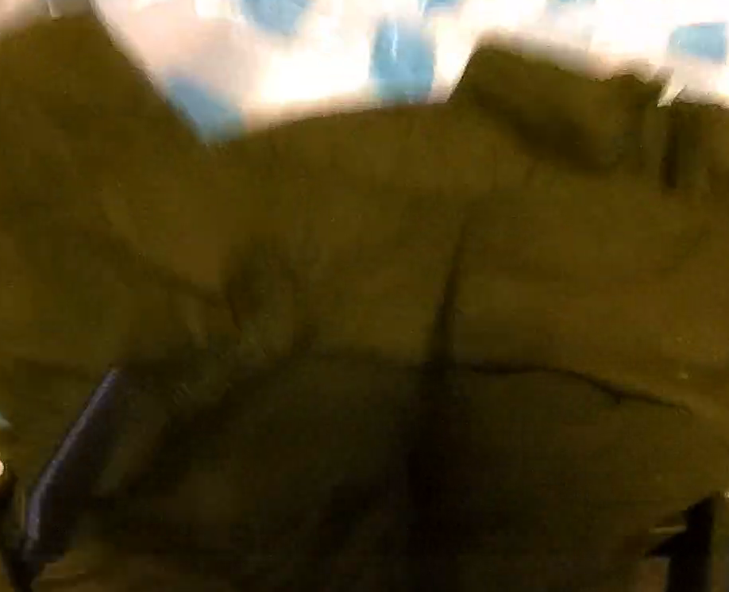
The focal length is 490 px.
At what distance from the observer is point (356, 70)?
13.34 inches

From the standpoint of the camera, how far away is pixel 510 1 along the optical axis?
374 millimetres

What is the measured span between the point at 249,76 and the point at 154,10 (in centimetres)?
10.1

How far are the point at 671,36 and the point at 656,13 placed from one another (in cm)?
3.4

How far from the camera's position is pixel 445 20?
1.195 ft

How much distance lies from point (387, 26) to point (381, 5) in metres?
0.024

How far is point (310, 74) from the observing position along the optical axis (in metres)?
0.336

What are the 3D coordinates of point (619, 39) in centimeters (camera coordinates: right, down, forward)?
(21.3, -19.5, 31.8)

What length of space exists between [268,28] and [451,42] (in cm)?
14.8

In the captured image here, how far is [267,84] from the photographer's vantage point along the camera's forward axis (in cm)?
33.1

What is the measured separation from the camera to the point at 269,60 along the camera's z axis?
334mm

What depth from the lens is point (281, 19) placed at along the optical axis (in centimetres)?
34.0

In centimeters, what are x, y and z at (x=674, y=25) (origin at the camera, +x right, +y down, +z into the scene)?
(26.4, -20.6, 29.8)

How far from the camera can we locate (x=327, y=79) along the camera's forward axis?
336 mm

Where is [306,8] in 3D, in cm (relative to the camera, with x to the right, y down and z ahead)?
(-4.1, -22.9, 34.4)

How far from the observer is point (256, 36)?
334mm

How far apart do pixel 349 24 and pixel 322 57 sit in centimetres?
4.1
